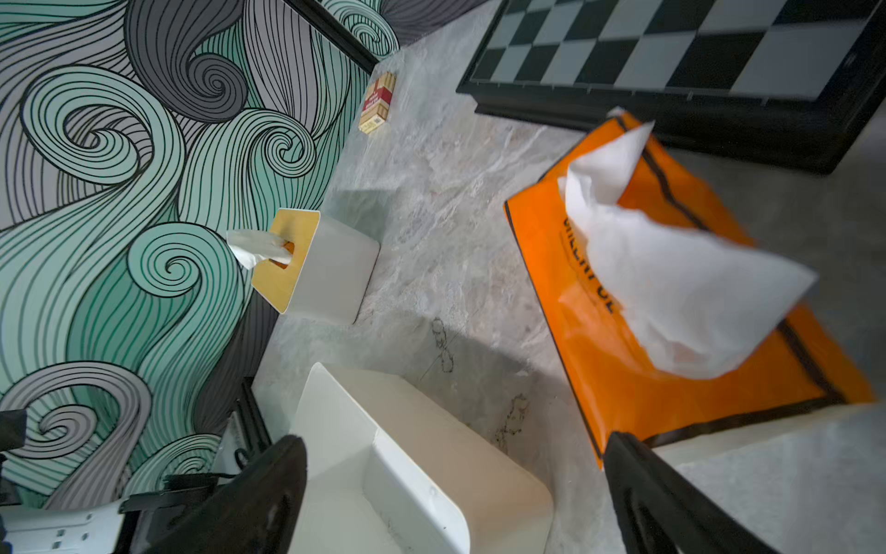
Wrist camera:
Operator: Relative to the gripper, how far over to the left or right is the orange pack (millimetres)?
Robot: right by 110
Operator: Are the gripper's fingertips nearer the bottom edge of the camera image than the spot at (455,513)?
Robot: no
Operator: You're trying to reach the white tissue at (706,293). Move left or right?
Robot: right
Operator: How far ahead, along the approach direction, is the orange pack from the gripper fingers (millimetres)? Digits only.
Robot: 13
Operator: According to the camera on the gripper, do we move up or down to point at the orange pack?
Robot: up
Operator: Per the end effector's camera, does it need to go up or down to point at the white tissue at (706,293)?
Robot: up
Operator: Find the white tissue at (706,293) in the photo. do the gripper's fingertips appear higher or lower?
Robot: lower
